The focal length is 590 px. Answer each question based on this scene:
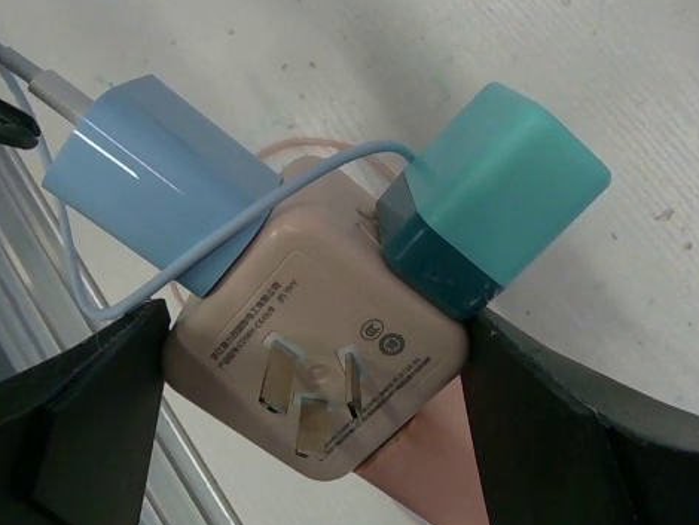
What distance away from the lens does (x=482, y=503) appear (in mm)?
153

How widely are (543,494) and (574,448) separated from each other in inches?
0.64

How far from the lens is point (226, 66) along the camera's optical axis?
301 mm

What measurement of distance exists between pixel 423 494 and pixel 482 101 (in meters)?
0.098

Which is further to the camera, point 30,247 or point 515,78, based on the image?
point 30,247

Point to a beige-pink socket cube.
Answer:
(324, 339)

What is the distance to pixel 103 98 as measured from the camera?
11.4 centimetres

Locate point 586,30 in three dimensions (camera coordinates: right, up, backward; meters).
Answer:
(0.098, 0.096, -0.242)

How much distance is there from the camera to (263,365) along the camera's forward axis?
13.3 centimetres

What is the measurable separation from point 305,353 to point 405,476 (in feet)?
0.146

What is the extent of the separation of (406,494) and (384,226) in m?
0.069

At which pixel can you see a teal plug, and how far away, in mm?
(494, 198), 119 mm

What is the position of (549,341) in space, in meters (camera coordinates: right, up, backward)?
(0.088, -0.035, -0.263)

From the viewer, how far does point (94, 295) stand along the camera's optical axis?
1.141 ft

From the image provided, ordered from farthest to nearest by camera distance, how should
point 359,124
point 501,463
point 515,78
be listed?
point 359,124 > point 515,78 > point 501,463

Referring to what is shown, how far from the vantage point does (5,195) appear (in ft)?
1.193

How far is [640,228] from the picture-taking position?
0.804 ft

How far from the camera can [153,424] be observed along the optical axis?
130mm

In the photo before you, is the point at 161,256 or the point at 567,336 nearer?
the point at 161,256
